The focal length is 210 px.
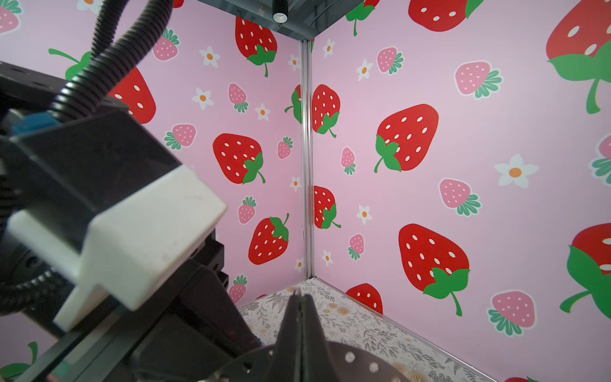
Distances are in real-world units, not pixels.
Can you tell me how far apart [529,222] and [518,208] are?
28mm

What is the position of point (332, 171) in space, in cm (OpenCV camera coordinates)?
(12.1, -5.5, 84.7)

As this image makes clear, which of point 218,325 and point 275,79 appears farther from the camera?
point 275,79

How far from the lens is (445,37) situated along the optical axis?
1.716 ft

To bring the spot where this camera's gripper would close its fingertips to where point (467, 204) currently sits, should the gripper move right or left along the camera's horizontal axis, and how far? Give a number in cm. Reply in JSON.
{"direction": "right", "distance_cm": 39.0}

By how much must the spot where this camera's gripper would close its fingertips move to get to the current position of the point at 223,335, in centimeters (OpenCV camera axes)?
(-4.0, 2.2, 1.6)

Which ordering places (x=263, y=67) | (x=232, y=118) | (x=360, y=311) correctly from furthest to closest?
1. (x=263, y=67)
2. (x=232, y=118)
3. (x=360, y=311)

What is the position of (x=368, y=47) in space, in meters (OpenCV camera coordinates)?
(0.219, -0.422, 0.697)

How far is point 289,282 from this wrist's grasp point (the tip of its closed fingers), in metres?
0.891

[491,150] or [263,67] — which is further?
[263,67]

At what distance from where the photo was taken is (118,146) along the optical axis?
0.062m

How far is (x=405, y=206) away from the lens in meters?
0.619

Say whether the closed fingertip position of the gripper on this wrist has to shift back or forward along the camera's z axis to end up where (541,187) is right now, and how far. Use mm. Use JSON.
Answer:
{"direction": "forward", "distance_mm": 309}

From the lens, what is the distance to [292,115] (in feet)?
2.969

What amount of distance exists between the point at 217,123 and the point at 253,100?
6.35 inches

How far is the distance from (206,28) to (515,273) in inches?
40.43

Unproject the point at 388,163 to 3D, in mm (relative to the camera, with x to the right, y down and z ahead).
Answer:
(266, -65, 656)

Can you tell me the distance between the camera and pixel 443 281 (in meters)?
0.545

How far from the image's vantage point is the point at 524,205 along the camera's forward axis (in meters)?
0.423

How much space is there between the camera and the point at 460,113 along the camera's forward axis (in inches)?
19.82

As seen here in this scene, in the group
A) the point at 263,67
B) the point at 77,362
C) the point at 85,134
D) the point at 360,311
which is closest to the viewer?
the point at 85,134

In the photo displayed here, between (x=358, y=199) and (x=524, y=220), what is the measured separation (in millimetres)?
412

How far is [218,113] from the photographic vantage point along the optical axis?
28.75 inches

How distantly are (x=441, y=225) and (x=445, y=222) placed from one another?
1.3 cm

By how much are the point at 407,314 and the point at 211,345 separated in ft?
2.241

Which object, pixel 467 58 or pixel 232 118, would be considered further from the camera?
pixel 232 118

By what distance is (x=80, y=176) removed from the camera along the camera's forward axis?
2.05 inches
